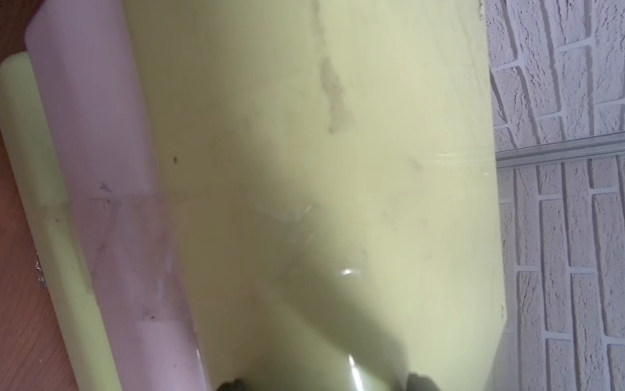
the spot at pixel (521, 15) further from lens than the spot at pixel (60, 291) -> Yep.
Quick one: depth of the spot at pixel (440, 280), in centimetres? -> 12.4
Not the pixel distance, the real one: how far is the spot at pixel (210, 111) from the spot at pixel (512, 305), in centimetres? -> 77.2
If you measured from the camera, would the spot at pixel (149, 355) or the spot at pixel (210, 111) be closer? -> spot at pixel (210, 111)
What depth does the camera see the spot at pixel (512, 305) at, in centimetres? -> 67.6
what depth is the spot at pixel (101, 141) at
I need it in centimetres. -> 12.7
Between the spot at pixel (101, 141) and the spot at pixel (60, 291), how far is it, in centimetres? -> 11.1
